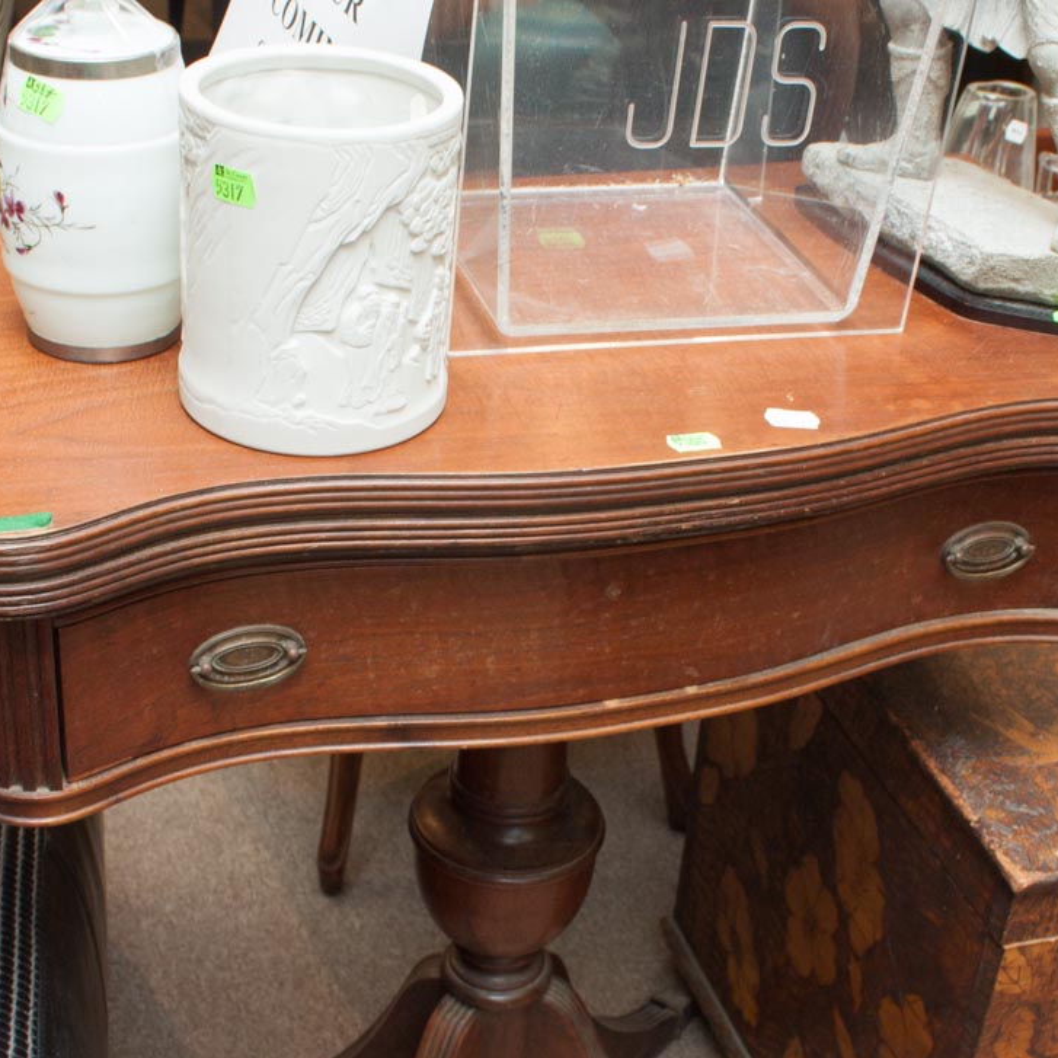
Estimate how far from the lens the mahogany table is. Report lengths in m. around 1.51 m
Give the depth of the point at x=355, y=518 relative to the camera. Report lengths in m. around 1.43 m
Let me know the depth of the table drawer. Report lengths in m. around 1.52 m
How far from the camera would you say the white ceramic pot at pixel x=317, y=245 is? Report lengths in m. around 1.38 m
